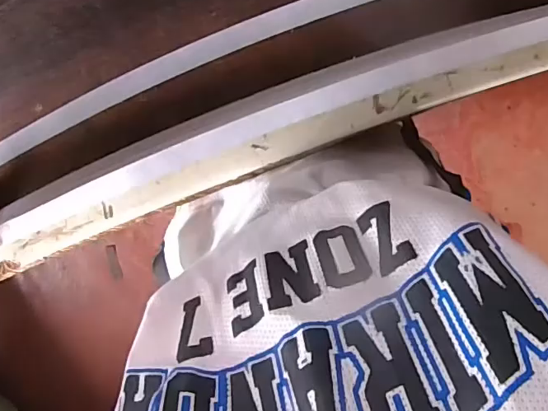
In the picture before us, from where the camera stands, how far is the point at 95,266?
1.422m

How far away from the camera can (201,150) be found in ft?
1.483

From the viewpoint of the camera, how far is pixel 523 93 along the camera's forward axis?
1.207m

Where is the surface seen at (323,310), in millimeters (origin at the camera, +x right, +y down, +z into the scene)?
(29, 63, 301)

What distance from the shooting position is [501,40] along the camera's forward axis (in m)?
0.413

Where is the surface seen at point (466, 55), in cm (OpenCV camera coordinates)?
(17.1, -13.8, 42.3)

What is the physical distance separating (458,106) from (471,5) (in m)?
0.888

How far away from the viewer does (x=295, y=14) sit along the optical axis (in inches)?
17.57

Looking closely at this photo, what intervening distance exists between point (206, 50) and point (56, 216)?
237 millimetres

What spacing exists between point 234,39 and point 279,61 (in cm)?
4.8

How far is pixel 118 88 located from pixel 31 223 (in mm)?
181

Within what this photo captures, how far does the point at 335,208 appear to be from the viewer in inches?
14.39

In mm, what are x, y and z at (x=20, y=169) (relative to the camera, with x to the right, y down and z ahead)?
(-278, -38, 503)

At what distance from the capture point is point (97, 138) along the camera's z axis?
0.491 meters

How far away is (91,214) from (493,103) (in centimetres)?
107.8

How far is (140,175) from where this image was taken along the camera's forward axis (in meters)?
0.455

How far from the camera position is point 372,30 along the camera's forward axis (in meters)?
0.454
